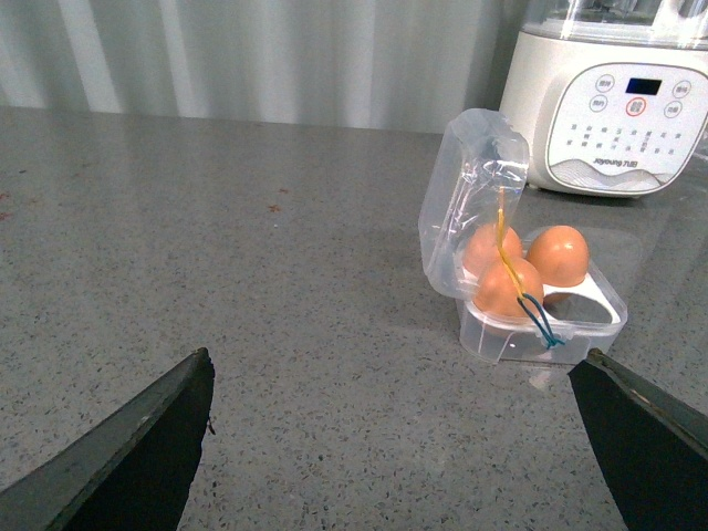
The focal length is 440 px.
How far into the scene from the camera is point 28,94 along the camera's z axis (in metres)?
0.78

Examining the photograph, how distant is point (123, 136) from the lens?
0.66m

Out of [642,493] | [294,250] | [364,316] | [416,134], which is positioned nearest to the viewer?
[642,493]

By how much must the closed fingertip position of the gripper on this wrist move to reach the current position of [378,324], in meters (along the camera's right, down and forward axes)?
(0.009, 0.015, 0.204)

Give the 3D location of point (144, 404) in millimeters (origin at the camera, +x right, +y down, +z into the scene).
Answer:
(-37, 23, 78)

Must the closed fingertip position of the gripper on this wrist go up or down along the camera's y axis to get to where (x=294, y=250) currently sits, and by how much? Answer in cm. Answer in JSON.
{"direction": "up", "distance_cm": 4.0}

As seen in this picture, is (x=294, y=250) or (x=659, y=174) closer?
(x=294, y=250)

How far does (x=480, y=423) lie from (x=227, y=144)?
0.56m

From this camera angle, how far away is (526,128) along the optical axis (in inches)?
19.80

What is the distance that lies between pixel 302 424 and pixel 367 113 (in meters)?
0.62

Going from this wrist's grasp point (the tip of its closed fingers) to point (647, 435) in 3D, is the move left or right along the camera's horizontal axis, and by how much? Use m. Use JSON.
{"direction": "right", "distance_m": 0.044}

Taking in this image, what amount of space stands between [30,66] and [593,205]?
0.91m

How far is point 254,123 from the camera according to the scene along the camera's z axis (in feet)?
2.49

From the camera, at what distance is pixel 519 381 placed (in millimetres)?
265

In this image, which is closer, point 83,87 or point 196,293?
point 196,293

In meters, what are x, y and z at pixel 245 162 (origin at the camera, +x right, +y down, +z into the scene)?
(-0.144, -0.146, 0.585)

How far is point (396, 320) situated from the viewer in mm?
310

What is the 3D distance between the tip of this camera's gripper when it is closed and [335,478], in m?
0.13

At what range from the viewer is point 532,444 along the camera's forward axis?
22.7cm

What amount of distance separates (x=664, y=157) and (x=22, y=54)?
3.154 feet

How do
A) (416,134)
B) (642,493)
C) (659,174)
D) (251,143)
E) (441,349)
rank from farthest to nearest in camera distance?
(416,134) > (251,143) > (659,174) > (441,349) > (642,493)

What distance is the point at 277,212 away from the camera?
1.487 feet

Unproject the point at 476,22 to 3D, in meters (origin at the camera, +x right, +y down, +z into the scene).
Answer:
(0.184, -0.374, 0.657)

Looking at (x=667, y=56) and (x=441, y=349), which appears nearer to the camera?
(x=441, y=349)

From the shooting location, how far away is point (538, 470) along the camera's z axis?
8.45 inches

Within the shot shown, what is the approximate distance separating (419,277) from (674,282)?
0.22 m

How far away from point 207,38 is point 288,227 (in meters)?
0.46
